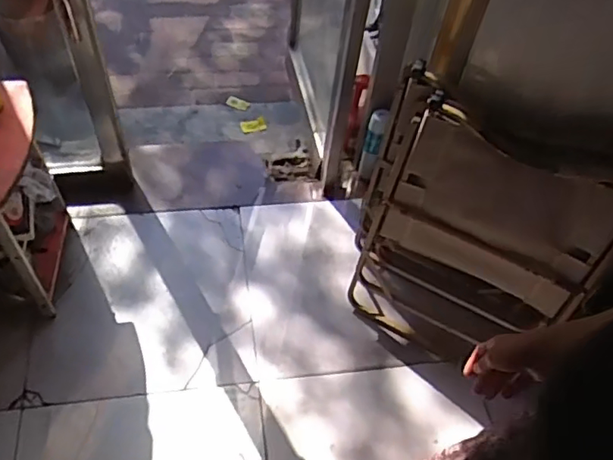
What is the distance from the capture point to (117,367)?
146.6 cm

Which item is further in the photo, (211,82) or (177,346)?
(211,82)

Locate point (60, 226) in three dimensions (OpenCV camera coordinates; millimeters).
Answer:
(-712, -11, 1641)

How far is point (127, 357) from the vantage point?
1484mm

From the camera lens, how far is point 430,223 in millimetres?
1363

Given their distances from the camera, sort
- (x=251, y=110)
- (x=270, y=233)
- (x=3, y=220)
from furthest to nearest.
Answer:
(x=251, y=110) > (x=270, y=233) > (x=3, y=220)

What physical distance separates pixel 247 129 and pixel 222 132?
0.10 m

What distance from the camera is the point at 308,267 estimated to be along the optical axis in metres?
1.72

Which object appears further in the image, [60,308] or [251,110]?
[251,110]

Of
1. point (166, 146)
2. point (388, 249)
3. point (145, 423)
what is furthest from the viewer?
point (166, 146)

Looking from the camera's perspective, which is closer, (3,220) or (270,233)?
(3,220)

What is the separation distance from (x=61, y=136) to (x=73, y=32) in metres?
0.83

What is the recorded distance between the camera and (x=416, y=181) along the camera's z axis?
51.78 inches

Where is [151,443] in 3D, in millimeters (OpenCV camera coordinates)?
(-379, 524, 1379)

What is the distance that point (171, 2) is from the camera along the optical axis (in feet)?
8.82

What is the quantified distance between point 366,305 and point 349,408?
11.68 inches

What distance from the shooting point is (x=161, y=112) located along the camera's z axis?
2247 mm

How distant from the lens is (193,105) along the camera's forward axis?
7.373 ft

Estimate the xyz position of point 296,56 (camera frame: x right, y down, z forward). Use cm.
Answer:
(-3.8, -66.2, 218.6)

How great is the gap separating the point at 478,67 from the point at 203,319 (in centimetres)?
94.9

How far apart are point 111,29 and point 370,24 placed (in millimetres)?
1135

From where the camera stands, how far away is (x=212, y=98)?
2.31m

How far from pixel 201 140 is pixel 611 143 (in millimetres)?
1336
